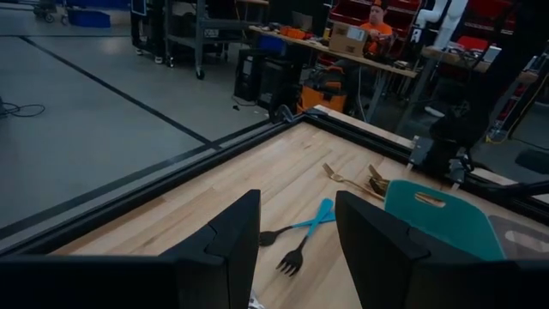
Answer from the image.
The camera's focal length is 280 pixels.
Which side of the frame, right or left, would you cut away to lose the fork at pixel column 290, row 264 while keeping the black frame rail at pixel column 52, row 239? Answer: right
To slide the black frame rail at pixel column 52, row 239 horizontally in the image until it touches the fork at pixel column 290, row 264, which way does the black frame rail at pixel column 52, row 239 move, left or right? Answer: right
